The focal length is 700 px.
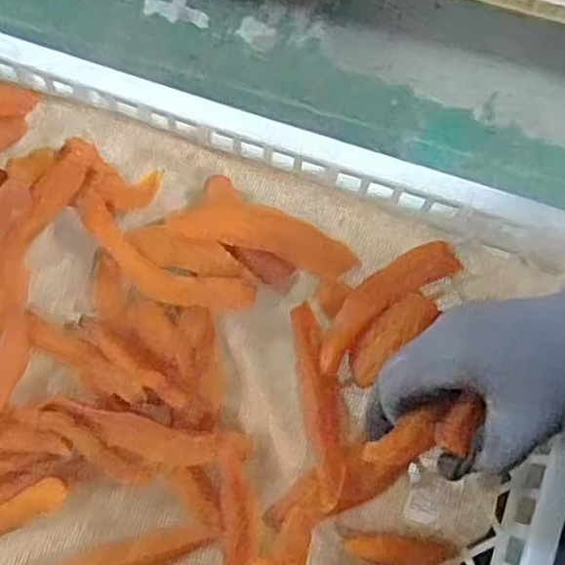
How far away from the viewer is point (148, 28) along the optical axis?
1.354 metres

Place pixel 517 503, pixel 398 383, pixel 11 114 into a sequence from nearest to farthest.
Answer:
pixel 398 383, pixel 517 503, pixel 11 114

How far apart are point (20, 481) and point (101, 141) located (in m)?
0.238

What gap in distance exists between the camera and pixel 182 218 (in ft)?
1.511

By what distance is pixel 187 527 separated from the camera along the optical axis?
0.439 m

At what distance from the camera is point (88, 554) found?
42.8 centimetres

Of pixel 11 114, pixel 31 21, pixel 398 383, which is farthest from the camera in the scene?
pixel 31 21

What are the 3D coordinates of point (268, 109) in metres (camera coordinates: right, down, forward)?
(-0.026, -0.331, 1.360)

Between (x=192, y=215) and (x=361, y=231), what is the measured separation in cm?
11.8

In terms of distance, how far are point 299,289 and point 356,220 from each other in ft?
0.213

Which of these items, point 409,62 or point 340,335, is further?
point 409,62

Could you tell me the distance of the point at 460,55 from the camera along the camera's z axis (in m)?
1.406

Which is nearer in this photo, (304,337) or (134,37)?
(304,337)

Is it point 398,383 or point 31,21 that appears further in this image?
point 31,21

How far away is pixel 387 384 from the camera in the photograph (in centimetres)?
37.5

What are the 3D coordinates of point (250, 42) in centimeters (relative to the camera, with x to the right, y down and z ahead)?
(-6.3, -46.9, 139.3)

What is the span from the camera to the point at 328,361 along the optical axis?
44.4 centimetres

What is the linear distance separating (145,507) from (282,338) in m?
0.143

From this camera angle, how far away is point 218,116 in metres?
0.480

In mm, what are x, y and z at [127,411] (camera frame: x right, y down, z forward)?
(-97, 81, 430)

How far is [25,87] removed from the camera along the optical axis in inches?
19.79

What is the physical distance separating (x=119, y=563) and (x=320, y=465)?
0.465ft

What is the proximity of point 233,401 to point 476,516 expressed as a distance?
0.572ft
